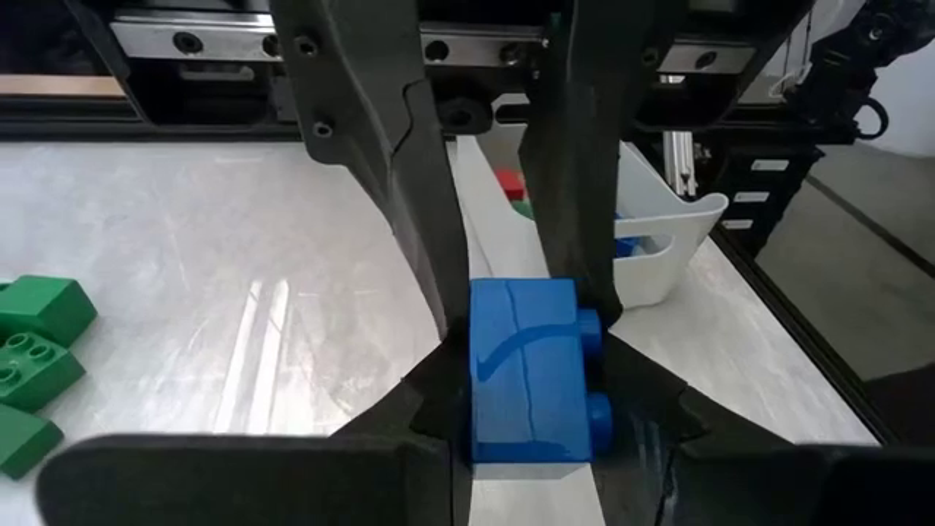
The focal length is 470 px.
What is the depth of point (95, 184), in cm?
39.8
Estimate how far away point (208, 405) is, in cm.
25.1
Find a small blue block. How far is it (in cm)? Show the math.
Position in the image: (531, 422)
Endpoints: (529, 280), (532, 462)
Size in pixels = sqrt((532 - 529)**2 + (462 - 280)**2) = 182 px
True size ~ 3.2 cm
Depth = focal length * true size / size in pixels = 470 * 3.2 / 182 = 8.3 cm
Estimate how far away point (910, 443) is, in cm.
26.0
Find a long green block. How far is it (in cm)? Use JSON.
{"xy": [31, 436], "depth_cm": 21.5}
